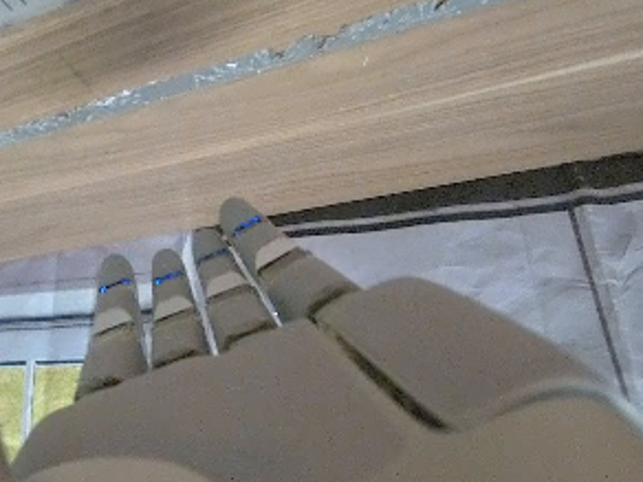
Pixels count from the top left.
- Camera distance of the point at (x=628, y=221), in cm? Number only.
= 51.8
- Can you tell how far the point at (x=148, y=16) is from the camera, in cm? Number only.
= 23.4
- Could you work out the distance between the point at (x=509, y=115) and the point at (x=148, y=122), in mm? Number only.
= 261
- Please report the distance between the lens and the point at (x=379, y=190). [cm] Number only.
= 52.1
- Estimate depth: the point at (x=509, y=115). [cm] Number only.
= 42.0
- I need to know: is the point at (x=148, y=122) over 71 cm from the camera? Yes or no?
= No.
